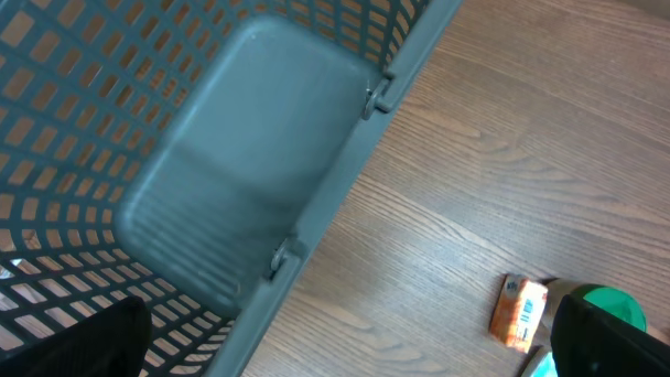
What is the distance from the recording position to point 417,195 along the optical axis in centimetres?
45.8

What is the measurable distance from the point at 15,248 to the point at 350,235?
336 mm

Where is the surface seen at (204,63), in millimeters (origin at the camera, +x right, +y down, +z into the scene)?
(-167, -160, 459)

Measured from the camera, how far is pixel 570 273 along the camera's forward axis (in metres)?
0.426

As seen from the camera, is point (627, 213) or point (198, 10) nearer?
point (198, 10)

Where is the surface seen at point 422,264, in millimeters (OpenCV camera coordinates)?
(109, 94, 444)

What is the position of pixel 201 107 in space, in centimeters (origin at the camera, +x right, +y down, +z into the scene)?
(-17.6, -10.6, 47.3)

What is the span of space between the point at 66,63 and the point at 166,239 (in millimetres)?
221

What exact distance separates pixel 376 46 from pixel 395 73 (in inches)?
9.84

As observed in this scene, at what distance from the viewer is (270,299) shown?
17.8 centimetres

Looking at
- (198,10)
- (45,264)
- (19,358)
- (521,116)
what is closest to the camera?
(19,358)

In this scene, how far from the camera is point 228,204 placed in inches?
17.77

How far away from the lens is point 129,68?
0.367 metres

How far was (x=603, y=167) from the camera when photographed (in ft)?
1.454

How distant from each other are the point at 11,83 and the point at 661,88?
2.304ft

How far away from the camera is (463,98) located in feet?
1.553

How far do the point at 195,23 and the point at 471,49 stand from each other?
353mm

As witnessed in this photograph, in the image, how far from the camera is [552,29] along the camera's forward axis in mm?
478

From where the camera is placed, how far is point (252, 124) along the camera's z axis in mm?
466

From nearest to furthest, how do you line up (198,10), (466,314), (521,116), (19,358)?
(19,358), (198,10), (466,314), (521,116)

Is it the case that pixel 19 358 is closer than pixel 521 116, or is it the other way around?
pixel 19 358

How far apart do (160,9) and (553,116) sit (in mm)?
477
